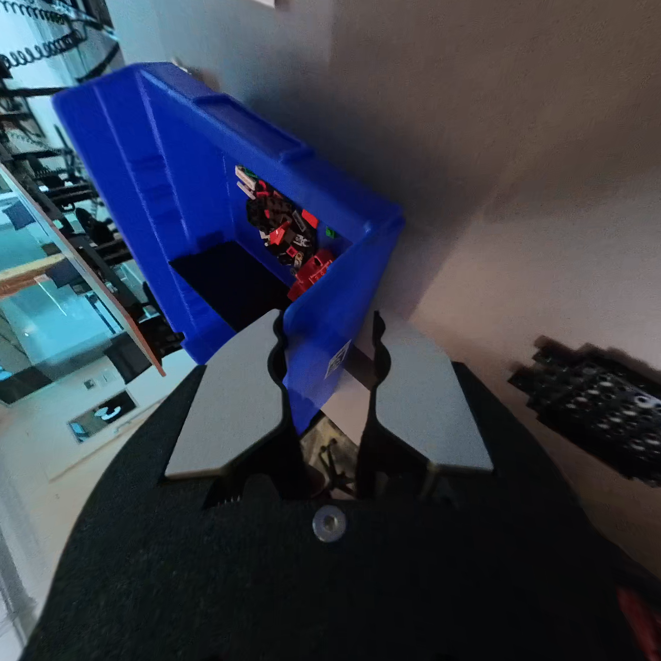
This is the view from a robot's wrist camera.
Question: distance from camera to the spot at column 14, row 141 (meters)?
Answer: It's 3.699 m away.

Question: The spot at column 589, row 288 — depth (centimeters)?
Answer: Maybe 12.4 cm.

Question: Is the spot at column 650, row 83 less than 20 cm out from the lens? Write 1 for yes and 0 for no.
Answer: 1

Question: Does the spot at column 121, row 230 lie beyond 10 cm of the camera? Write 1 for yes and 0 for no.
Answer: 1

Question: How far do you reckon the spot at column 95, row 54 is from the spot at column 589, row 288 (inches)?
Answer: 116.8 in

